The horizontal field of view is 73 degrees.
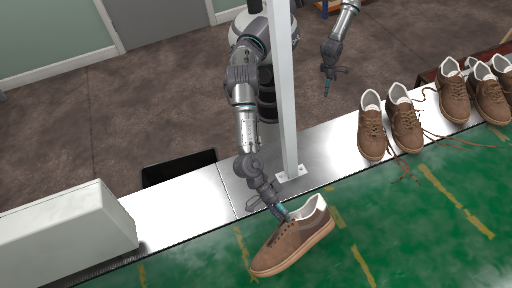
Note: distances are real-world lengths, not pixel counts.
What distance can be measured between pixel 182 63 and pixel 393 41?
5.530 feet

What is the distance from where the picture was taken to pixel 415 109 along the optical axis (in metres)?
1.23

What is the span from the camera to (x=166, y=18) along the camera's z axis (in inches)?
117.93

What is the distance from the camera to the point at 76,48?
9.520ft

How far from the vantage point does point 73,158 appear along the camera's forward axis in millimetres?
2331

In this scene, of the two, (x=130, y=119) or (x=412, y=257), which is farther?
(x=130, y=119)

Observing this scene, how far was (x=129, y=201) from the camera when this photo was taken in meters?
1.13

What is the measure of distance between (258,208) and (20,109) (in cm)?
255.1

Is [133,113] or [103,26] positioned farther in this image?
[103,26]

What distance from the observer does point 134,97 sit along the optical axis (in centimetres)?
266.2

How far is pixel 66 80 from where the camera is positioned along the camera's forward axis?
2.91 metres

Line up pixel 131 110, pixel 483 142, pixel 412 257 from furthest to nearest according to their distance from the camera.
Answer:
pixel 131 110 → pixel 483 142 → pixel 412 257

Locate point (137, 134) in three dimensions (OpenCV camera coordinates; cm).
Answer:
(-81.6, -6.5, 240.3)

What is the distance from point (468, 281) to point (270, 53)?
856 mm

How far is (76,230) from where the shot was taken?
826mm

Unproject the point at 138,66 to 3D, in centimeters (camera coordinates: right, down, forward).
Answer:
(-98.2, -64.8, 291.6)

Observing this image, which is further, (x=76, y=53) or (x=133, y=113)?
(x=76, y=53)

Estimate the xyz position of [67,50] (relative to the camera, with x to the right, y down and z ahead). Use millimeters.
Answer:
(-1560, -774, 2887)

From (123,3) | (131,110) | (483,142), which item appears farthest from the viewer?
(123,3)

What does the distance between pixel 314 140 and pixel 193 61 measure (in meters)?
1.93

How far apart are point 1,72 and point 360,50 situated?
9.425 ft

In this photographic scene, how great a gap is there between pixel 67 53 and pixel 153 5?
822 mm

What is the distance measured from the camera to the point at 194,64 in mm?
2838
